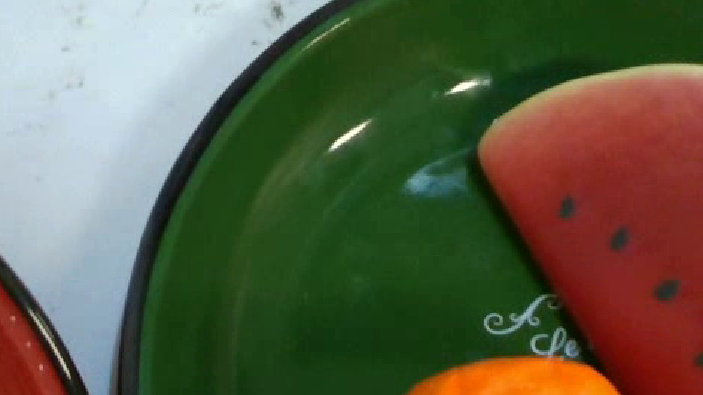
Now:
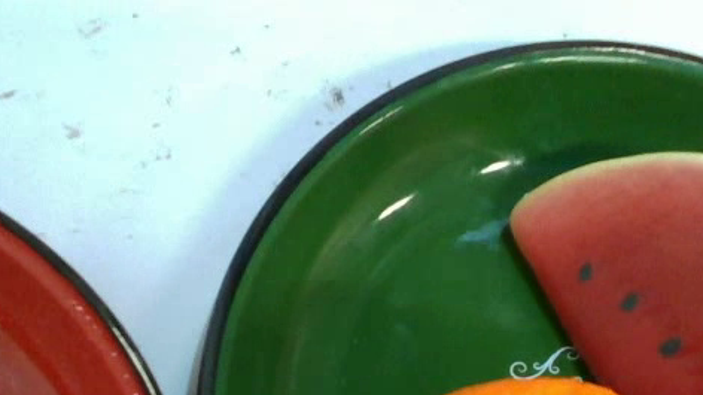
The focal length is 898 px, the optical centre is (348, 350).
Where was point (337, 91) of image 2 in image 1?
[275, 5]
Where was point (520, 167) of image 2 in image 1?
[489, 88]
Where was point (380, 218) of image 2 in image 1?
[329, 151]
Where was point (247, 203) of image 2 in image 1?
[175, 138]
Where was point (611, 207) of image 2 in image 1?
[595, 130]
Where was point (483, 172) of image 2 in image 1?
[446, 94]
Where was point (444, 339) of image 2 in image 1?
[408, 289]
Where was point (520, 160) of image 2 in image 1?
[488, 79]
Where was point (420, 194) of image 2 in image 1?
[375, 122]
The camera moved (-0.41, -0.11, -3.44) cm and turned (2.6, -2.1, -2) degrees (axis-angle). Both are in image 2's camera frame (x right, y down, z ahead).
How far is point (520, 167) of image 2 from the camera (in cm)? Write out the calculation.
Match in image 1: (489, 88)
Lens distortion: small
With the camera's turn undone = (489, 88) rotated by (-2.6, 2.1, 2) degrees = (529, 136)
Disparity in y = 136 - 167 = -31 px
Pixels from centre = 136 - 350 = -214 px
Depth = (focal length * move down - pixels from centre * move ahead) / disparity = (898 * (-0.11) - (-214) * (-3.44)) / (-31) = (-98.78 - 736.16) / (-31) = -834.94 / (-31) = 26.9 cm
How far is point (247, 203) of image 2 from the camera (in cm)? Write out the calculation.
Match in image 1: (175, 138)
Lens distortion: small
With the camera's turn undone = (175, 138) rotated by (-2.6, 2.1, 2) degrees = (217, 177)
Disparity in x = 217 - 247 = -30 px
Pixels from centre = 217 - 348 = -131 px
Depth = (focal length * move right - pixels from centre * move ahead) / disparity = (898 * (-0.41) - (-131) * (-3.44)) / (-30) = (-368.18 - 450.64) / (-30) = -818.82 / (-30) = 27.3 cm
